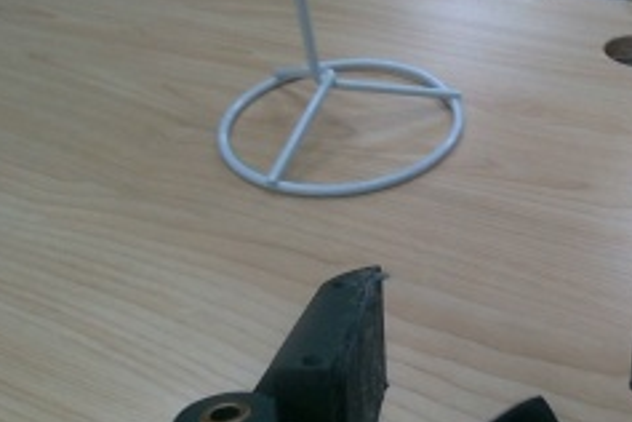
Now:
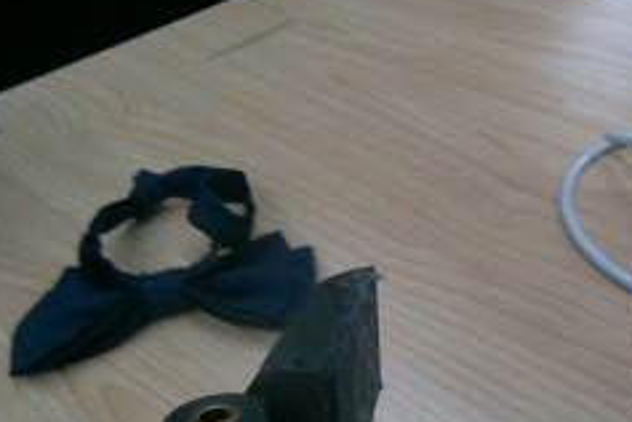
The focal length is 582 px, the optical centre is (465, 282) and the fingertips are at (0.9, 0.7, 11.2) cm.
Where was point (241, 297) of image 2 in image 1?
out of view
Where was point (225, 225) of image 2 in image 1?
out of view
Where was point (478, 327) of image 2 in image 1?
[121, 234]
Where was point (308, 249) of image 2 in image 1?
out of view
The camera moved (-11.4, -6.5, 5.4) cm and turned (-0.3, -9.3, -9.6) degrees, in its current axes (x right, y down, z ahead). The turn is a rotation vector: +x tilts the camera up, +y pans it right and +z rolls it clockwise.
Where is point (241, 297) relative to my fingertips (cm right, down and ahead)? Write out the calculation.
Match in image 1: out of view, so can't triangulate
Estimated depth ~ 23.7 cm
Right of the camera = (x - centre x) * depth / focal length = (241 - 465) * 23.7 / 582 = -9.1 cm
Down from the camera = (y - centre y) * depth / focal length = (297 - 282) * 23.7 / 582 = 0.6 cm
From the fingertips = (right, down, depth) - fingertips = (-9.1, 0.6, 23.7) - (0.9, 0.7, 11.2) = (-10.0, -0.1, 12.5) cm
Would the fingertips close on that exact spot? no
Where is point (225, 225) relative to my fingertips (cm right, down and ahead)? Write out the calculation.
Match in image 1: out of view, so can't triangulate
Estimated depth ~ 24.8 cm
Right of the camera = (x - centre x) * depth / focal length = (225 - 465) * 24.8 / 582 = -10.2 cm
Down from the camera = (y - centre y) * depth / focal length = (225 - 282) * 24.8 / 582 = -2.4 cm
From the fingertips = (right, down, depth) - fingertips = (-10.2, -2.4, 24.8) - (0.9, 0.7, 11.2) = (-11.1, -3.1, 13.6) cm
Would the fingertips close on that exact spot? no
